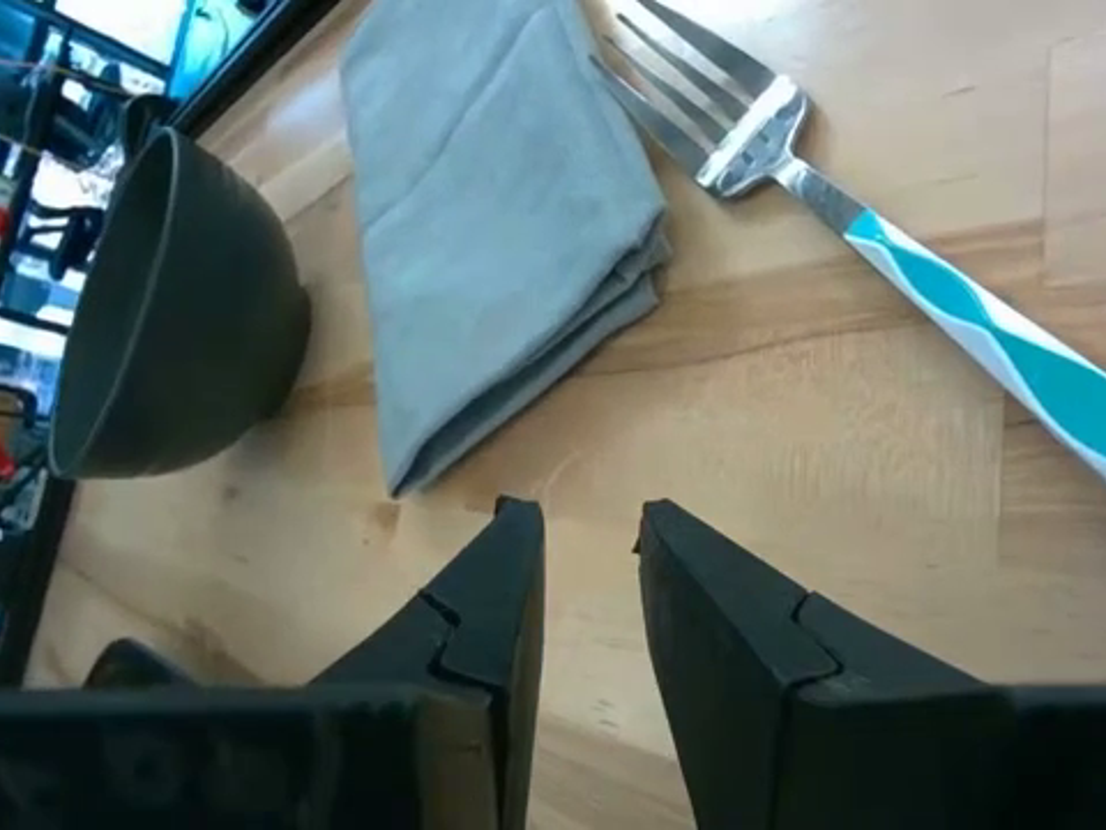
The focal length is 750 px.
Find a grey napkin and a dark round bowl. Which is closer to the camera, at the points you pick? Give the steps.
Grey napkin: at (505, 183), depth: about 22.3 cm
Dark round bowl: at (187, 337), depth: about 26.5 cm
Comparison: 22.3 < 26.5
Closer to the camera: grey napkin
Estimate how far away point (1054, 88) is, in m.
0.123
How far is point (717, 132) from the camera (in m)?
0.172
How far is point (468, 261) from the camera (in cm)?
22.4
